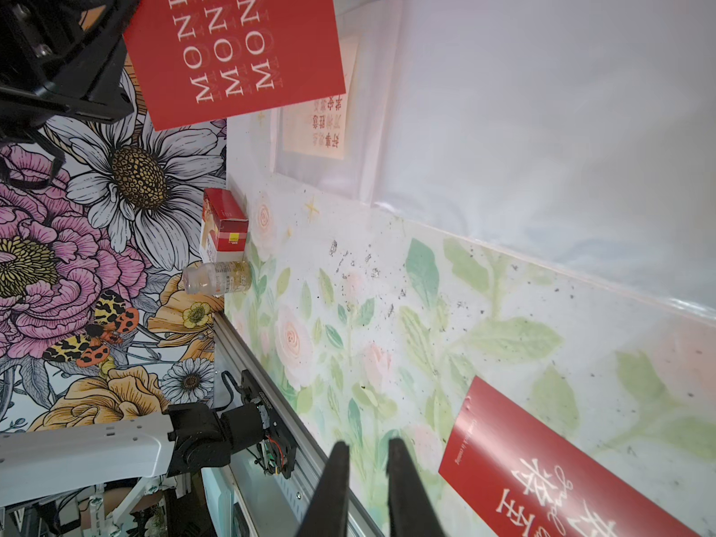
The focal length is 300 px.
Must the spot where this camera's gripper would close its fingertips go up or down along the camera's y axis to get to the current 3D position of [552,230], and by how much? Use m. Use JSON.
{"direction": "up", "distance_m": 0.073}

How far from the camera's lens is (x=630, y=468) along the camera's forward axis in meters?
0.148

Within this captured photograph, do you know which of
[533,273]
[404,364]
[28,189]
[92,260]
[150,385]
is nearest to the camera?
[533,273]

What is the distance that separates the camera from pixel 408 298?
258 mm

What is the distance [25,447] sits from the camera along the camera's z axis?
1.006 feet

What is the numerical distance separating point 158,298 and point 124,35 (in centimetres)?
53.7

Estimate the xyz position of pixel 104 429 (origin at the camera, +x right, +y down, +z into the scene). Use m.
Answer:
(-0.293, 0.175, 0.350)

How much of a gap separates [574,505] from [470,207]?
0.583 feet

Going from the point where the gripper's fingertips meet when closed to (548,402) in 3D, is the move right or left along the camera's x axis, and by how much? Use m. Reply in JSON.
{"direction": "right", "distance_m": 0.113}

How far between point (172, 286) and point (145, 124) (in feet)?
0.945

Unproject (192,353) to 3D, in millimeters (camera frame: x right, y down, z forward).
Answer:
(-382, 185, 701)

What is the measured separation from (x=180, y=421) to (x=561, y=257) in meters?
0.473

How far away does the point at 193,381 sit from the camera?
720mm

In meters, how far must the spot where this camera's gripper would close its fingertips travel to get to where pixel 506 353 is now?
0.140

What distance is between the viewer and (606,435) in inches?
6.13

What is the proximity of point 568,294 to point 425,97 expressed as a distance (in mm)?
151

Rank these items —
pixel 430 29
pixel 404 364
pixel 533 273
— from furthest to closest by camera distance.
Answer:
pixel 404 364, pixel 430 29, pixel 533 273

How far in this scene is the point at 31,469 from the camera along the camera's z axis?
11.76 inches

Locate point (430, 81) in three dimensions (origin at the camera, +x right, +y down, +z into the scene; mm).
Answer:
(50, -119, 209)

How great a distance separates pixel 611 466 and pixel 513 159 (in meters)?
0.166

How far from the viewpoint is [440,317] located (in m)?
0.235

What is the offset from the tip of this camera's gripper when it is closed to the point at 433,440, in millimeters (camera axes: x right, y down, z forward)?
(61, 81, 154)

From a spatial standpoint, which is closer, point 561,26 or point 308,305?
point 561,26

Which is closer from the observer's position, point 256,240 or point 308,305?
point 308,305

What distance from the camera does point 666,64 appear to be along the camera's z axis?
12.6 centimetres

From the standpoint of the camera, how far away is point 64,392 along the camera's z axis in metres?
0.577

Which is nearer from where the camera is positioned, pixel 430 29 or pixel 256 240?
pixel 430 29
